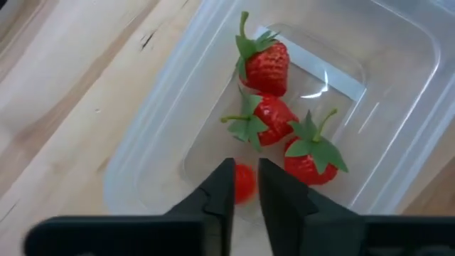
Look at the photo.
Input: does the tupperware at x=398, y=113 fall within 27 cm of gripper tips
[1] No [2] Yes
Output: 2
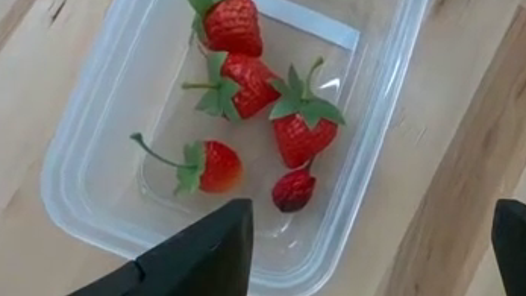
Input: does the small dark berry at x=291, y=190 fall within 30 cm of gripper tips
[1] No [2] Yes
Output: 2
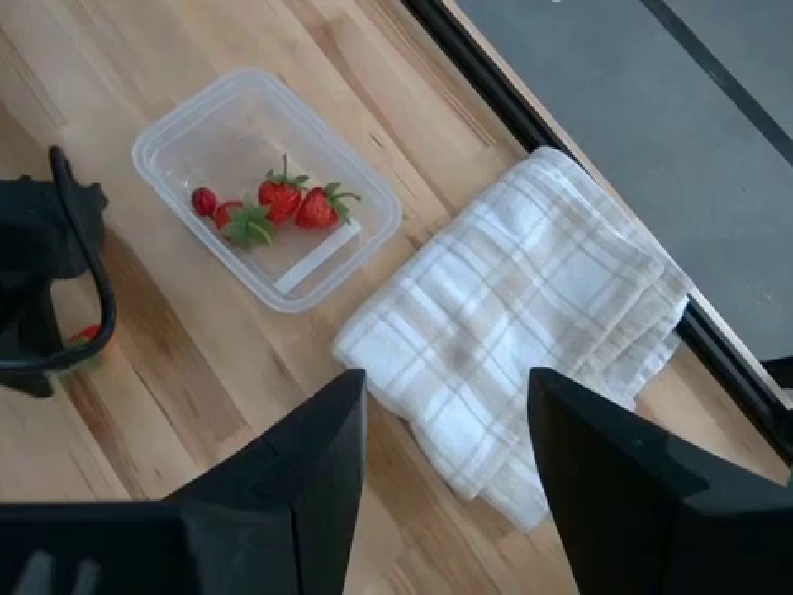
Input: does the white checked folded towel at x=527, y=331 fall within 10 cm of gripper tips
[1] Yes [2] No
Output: 2
